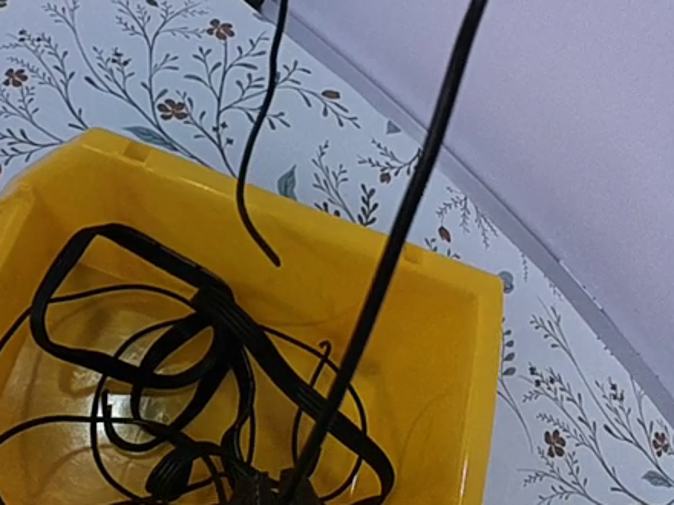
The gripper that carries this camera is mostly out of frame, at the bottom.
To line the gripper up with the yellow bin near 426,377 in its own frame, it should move 0.053 meters right and 0.030 meters down.
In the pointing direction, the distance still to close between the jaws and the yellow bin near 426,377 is 0.069 meters.
